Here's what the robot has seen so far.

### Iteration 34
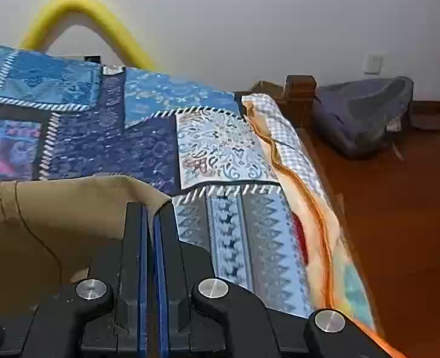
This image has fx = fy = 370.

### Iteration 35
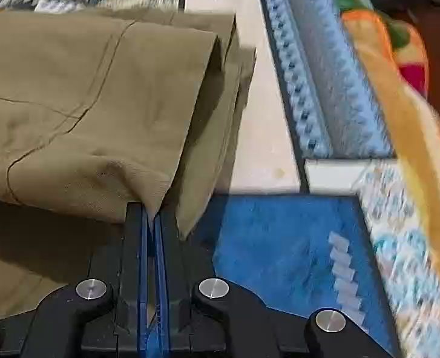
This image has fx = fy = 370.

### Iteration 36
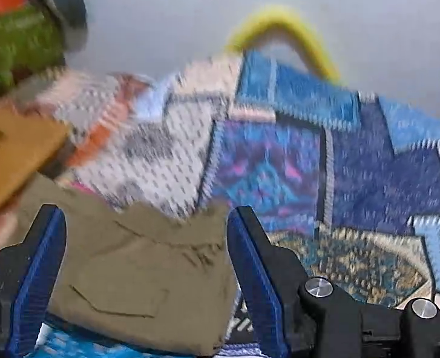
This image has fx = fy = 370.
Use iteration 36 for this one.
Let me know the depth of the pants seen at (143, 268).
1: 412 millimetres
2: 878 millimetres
1: 412 millimetres
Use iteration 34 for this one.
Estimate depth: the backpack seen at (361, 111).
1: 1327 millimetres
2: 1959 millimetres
1: 1327 millimetres
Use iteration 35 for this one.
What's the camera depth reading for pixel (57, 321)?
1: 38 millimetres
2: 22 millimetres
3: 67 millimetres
3: 67 millimetres
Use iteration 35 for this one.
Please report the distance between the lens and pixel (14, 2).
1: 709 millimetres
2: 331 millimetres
2: 331 millimetres
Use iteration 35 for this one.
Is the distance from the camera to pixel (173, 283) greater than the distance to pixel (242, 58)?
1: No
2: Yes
1: No
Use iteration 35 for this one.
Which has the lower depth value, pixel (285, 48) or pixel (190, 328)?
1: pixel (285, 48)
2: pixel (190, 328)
2: pixel (190, 328)
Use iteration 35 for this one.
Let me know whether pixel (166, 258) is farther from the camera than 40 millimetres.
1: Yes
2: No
1: Yes
